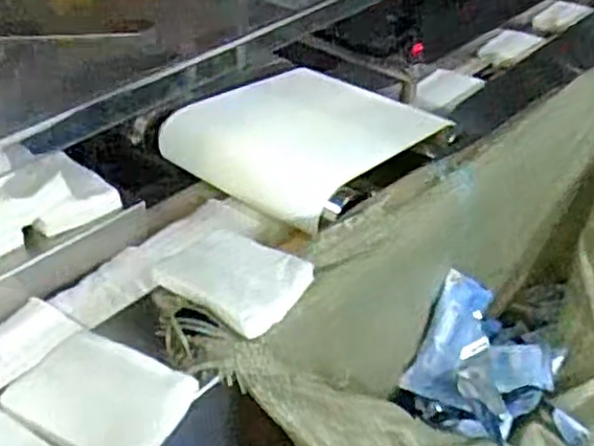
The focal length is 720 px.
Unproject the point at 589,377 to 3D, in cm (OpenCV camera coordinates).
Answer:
(32.6, 17.2, 80.7)

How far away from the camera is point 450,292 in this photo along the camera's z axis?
2.571 feet

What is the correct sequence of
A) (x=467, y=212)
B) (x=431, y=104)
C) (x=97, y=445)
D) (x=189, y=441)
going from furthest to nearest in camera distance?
(x=189, y=441), (x=431, y=104), (x=467, y=212), (x=97, y=445)

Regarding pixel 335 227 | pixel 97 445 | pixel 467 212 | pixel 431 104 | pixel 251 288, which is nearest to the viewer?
pixel 97 445

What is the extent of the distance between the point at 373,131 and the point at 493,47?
453 mm

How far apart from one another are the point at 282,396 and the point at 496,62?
0.707m

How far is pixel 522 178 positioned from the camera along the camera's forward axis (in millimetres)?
770

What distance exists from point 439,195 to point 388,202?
7.7cm

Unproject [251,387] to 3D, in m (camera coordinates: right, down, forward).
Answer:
(-0.030, 0.109, 0.478)

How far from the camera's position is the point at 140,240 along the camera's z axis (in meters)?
0.637

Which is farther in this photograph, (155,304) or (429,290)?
(429,290)

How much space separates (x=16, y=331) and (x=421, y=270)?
383mm

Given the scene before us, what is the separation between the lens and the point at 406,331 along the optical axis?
776 millimetres

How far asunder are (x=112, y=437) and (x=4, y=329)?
0.185 m

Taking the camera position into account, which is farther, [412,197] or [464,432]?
[464,432]

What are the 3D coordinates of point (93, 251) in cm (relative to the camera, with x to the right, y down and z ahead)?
(-17.3, 2.4, 61.0)

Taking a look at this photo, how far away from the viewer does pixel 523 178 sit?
77.4 centimetres

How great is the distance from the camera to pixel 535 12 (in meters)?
1.195

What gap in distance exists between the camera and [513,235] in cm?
81.3

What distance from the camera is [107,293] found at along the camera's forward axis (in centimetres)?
58.8

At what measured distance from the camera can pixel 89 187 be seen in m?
0.597

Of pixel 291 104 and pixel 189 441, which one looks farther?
pixel 189 441

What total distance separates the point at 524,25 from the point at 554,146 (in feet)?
1.402
